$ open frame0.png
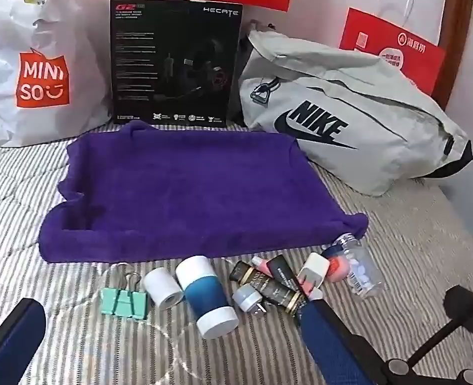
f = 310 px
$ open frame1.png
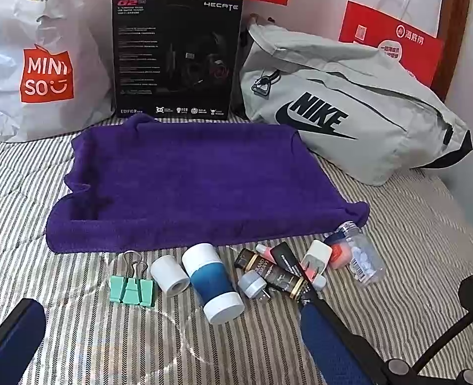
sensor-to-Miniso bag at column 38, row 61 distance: 0.344 metres
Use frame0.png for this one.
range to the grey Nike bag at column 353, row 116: 0.442 metres
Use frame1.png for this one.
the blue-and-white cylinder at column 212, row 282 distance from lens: 0.265 metres
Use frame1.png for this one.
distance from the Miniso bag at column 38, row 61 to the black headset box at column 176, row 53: 0.220 metres
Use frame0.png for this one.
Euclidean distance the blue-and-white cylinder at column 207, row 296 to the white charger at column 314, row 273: 0.122 metres
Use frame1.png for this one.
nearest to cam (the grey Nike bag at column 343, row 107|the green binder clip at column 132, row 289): the green binder clip
